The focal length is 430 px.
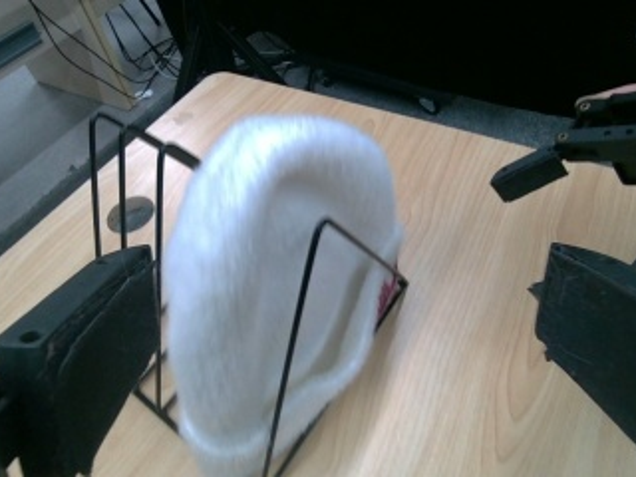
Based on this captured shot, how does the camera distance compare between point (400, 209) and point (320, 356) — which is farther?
point (400, 209)

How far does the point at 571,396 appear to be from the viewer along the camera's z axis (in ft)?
0.954

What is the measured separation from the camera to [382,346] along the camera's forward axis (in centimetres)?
32.4

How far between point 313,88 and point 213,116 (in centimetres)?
113.5

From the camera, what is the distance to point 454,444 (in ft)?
0.920

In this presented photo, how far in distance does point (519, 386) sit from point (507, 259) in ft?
0.346

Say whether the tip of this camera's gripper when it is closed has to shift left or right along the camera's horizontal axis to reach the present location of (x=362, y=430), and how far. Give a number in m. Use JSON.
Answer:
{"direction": "right", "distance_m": 0.024}

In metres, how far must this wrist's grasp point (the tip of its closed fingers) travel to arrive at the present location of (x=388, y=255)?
0.175

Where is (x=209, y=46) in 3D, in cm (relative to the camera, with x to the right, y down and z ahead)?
(-34.7, -61.4, 135.7)

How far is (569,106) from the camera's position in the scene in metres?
1.180

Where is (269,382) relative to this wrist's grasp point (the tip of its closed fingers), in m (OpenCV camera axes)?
(-0.030, 0.067, 0.104)

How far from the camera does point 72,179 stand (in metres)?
1.356

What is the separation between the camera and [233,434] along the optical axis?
8.42 inches

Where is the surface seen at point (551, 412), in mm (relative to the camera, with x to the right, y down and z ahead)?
(153, 114, 287)

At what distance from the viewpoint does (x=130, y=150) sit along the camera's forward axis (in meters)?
0.493

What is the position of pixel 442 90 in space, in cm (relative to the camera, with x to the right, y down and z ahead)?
(38.5, -46.1, 135.2)

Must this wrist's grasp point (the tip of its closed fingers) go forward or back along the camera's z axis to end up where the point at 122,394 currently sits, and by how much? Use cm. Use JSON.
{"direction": "back", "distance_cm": 3.6}

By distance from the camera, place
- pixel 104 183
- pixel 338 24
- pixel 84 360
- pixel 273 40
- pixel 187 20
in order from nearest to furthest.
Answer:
1. pixel 84 360
2. pixel 104 183
3. pixel 187 20
4. pixel 338 24
5. pixel 273 40

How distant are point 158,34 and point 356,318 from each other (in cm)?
206.2

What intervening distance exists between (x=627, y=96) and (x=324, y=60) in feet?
4.619

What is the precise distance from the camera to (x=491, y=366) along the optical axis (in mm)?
309

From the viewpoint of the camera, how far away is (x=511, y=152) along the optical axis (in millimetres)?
437

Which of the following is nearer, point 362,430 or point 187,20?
point 362,430

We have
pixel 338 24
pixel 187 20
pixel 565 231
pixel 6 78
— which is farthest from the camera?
pixel 6 78

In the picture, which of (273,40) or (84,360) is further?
(273,40)

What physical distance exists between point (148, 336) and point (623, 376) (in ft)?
0.286

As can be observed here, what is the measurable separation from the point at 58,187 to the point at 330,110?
119.1 cm
